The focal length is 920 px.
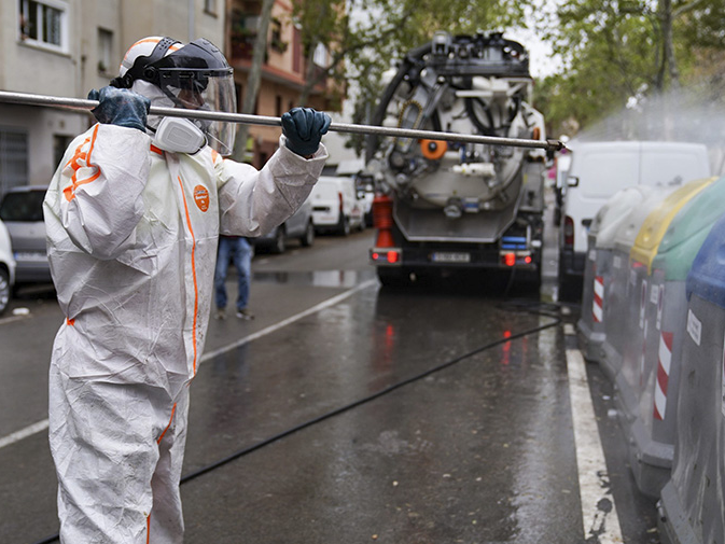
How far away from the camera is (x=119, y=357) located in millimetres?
2716

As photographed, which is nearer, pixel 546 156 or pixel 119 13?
pixel 546 156

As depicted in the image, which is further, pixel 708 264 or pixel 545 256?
pixel 545 256

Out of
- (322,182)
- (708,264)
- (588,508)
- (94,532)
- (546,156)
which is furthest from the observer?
(322,182)

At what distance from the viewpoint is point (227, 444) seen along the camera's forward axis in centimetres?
548

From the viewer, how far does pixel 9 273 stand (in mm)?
10945

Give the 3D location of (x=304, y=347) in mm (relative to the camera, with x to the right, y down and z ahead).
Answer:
(-551, 713, 8722)

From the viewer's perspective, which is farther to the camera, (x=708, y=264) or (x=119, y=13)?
(x=119, y=13)

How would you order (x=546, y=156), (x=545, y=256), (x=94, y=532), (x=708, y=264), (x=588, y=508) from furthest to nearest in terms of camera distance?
(x=545, y=256) → (x=546, y=156) → (x=588, y=508) → (x=708, y=264) → (x=94, y=532)

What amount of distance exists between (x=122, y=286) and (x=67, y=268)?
0.55 ft

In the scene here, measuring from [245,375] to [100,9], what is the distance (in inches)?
674

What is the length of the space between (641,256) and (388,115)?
23.4 ft

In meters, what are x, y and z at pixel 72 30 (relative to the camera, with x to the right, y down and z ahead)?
(-6.37, -5.31, 20.22)

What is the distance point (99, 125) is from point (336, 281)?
11.9 metres

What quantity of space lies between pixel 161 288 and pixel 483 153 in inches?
374

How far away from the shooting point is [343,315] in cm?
1090

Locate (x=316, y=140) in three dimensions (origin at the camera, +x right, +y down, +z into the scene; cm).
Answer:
(-15, -42, 292)

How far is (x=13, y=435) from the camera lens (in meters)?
5.63

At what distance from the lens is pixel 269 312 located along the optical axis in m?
11.0

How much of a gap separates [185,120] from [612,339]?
510 centimetres

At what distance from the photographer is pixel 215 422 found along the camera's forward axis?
5.97m

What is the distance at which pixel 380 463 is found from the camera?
5.15 metres

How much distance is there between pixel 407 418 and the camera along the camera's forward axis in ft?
20.0
